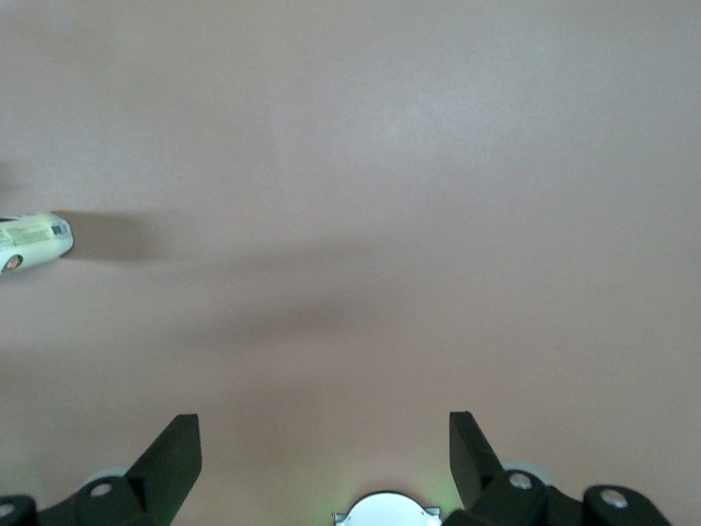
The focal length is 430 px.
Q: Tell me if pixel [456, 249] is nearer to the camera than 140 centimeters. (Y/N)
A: Y
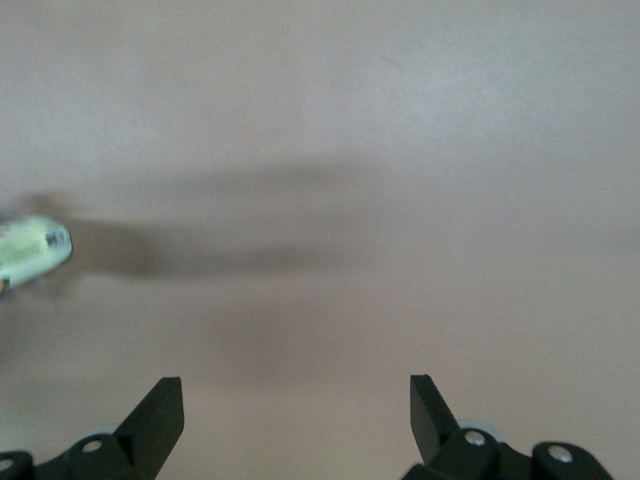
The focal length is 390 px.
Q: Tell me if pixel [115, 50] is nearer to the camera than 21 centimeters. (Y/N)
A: N
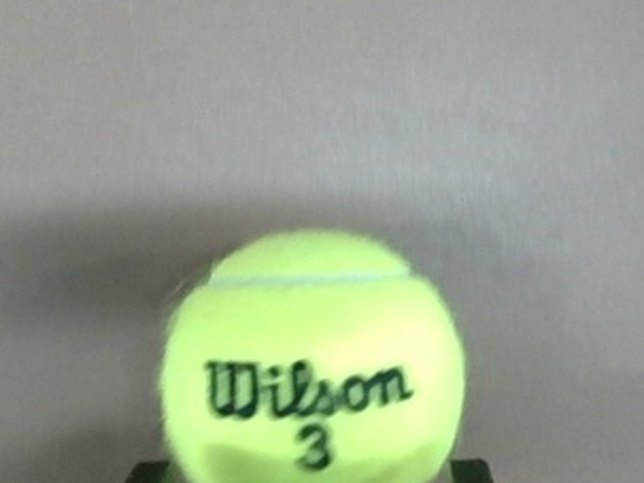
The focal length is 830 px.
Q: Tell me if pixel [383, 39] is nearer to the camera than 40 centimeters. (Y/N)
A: Y
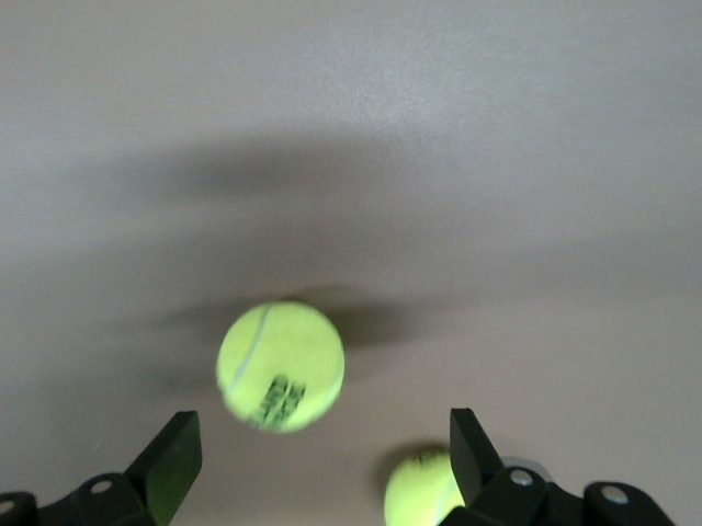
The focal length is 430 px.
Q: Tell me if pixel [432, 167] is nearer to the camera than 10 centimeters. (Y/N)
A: N
